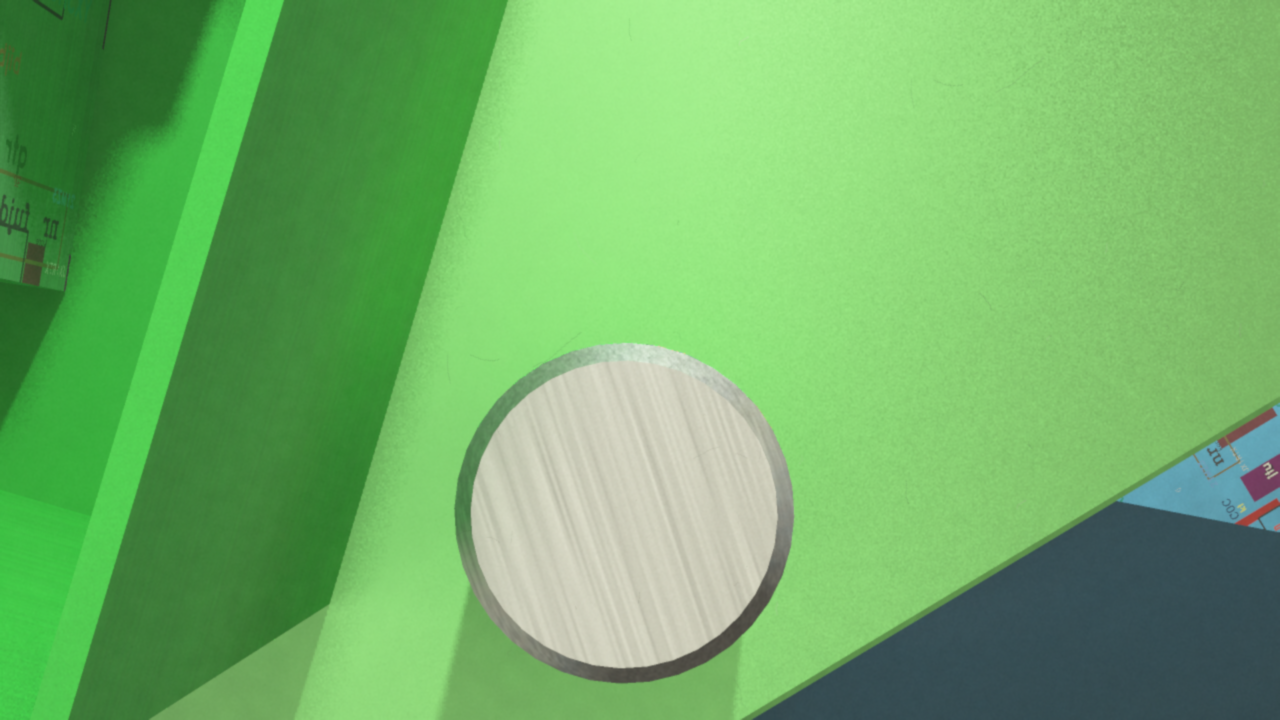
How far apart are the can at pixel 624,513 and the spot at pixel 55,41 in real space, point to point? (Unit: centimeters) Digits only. 20.2
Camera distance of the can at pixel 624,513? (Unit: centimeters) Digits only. 35.1
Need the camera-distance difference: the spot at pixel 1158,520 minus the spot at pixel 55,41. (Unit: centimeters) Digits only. 73.4
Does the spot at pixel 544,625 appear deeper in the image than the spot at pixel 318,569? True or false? False
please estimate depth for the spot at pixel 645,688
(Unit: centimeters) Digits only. 45.9
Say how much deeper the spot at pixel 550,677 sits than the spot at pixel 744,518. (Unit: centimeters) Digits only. 10.8
